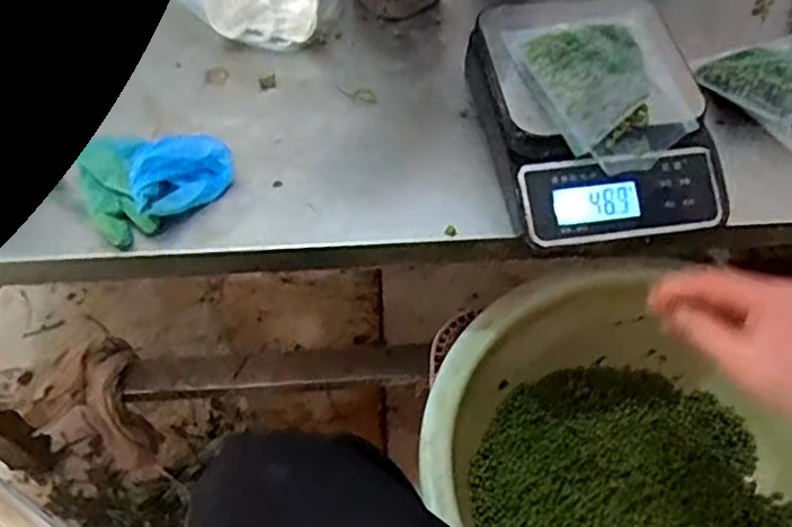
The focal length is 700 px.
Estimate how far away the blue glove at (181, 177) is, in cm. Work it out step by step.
Edge pixels: (128, 176), (234, 176)
True size: about 7.4 cm
Apparent size = 234 - 128 = 106 px
Depth = focal length * true size / apparent size = 700 * 7.4 / 106 = 48.9 cm
